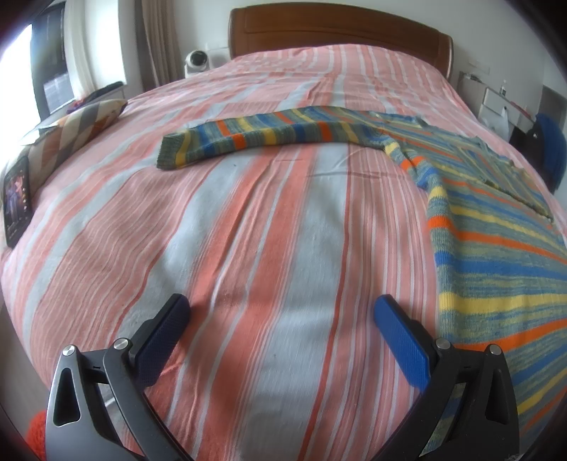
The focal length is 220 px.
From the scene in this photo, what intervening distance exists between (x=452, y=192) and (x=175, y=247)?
241mm

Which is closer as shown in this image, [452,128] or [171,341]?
[171,341]

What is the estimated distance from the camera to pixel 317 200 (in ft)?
0.504

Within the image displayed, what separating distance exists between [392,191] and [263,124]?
0.535 feet

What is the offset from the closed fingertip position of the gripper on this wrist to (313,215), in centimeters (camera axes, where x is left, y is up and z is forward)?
(-2.1, 4.6, 1.3)

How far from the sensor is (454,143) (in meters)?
0.262

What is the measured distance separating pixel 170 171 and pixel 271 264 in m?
0.144

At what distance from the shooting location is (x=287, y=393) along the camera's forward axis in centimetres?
7.5

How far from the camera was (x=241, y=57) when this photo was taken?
1.370 meters

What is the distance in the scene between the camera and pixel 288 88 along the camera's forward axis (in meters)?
0.423

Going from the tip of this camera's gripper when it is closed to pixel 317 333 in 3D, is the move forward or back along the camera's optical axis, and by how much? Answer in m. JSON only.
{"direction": "back", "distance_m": 0.037}

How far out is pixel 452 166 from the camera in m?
0.200

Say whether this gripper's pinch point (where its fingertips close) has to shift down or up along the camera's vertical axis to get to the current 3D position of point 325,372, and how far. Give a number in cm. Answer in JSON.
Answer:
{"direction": "down", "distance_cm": 2.7}

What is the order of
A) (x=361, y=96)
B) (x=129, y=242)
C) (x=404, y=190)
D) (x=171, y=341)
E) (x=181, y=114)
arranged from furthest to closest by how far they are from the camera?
(x=361, y=96), (x=181, y=114), (x=404, y=190), (x=129, y=242), (x=171, y=341)

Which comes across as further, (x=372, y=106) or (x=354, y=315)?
(x=372, y=106)

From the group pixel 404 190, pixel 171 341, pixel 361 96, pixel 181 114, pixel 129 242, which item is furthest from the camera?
pixel 361 96

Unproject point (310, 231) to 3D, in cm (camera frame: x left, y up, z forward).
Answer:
(-1.8, 0.1, 13.4)

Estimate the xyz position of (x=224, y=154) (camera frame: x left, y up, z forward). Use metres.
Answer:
(0.056, 0.077, 0.201)

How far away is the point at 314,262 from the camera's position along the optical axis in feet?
0.390

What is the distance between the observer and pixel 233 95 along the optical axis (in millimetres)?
378

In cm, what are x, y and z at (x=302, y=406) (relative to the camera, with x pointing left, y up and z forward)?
(-0.9, -7.3, 7.0)

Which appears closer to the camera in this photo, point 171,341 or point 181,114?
point 171,341

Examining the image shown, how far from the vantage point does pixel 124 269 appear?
11.2cm

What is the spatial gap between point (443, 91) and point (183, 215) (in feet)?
5.732

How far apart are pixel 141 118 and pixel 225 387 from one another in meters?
0.481

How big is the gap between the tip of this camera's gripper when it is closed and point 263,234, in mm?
35

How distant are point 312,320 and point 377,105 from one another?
44.0 cm
